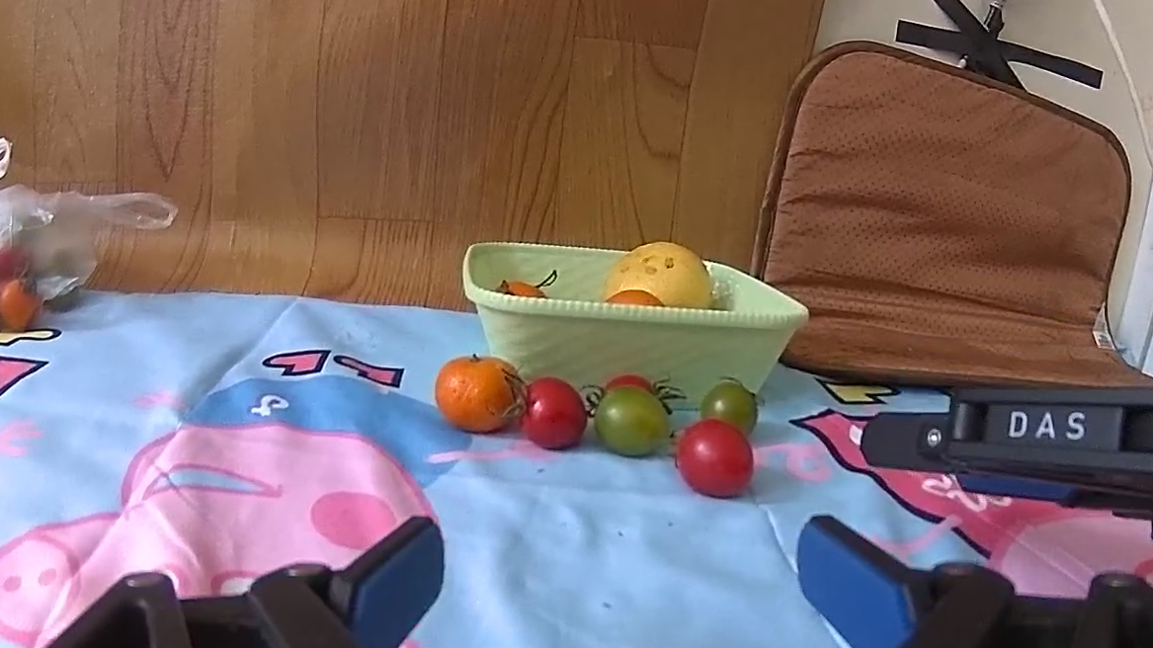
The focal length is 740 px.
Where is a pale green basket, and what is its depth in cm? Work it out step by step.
Pixel: (571, 336)
Endpoints: (476, 307), (786, 344)
Apparent size = √((786 − 476)² + (344 − 307)²) = 312 px
Actual size ≈ 15.1 cm
Distance from the camera = focal length × actual size / apparent size = 740 × 15.1 / 312 = 35.8 cm
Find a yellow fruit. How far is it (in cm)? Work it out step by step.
Pixel: (664, 270)
Endpoints: (612, 266), (709, 280)
Apparent size = √((709 − 612)² + (280 − 266)²) = 98 px
Actual size ≈ 6.0 cm
Distance from the camera = focal length × actual size / apparent size = 740 × 6.0 / 98 = 45.3 cm
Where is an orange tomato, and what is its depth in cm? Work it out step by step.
Pixel: (477, 394)
Endpoints: (434, 394), (523, 394)
Apparent size = 523 − 434 = 89 px
Actual size ≈ 3.9 cm
Distance from the camera = focal length × actual size / apparent size = 740 × 3.9 / 89 = 32.4 cm
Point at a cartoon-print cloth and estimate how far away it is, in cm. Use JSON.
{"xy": [204, 439], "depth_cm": 26.2}
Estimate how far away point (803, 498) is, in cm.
29.0
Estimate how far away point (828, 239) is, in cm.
55.0
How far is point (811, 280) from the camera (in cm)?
55.9
